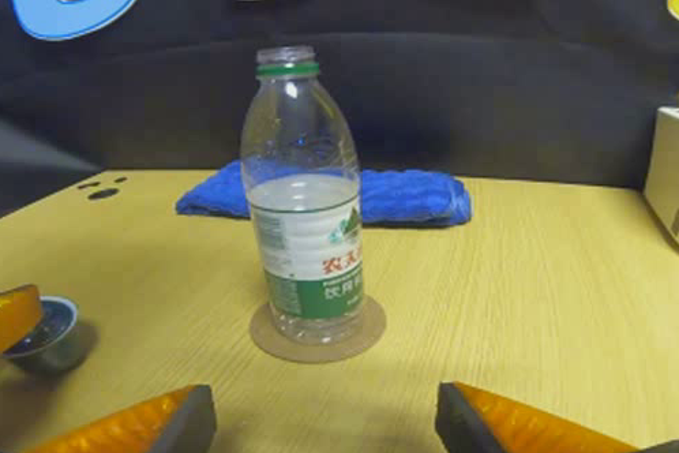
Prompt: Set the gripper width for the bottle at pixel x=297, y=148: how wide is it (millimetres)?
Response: A grasp on the bottle at pixel x=297, y=148 requires a jaw opening of about 61 mm.

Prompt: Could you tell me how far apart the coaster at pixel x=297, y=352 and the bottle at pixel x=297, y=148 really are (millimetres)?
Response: The distance from the coaster at pixel x=297, y=352 to the bottle at pixel x=297, y=148 is 145 mm.

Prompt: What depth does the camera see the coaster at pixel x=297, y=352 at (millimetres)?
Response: The range from the camera to the coaster at pixel x=297, y=352 is 261 mm.

